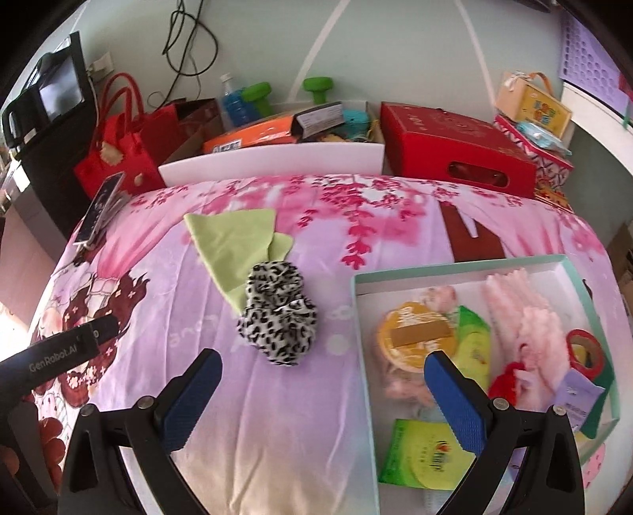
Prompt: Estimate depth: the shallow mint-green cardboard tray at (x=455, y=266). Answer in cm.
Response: It's about 19.7 cm away.

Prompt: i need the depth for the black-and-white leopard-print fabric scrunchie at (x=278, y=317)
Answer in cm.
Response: 16.0 cm from the camera.

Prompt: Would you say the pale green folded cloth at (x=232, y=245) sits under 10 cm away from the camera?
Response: no

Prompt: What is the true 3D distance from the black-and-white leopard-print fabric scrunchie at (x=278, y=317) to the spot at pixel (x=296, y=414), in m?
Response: My estimate is 0.075 m.

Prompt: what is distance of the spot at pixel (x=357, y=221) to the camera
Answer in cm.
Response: I'd say 27.3 cm.

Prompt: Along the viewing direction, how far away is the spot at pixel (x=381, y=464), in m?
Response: The spot at pixel (x=381, y=464) sits about 0.123 m away.

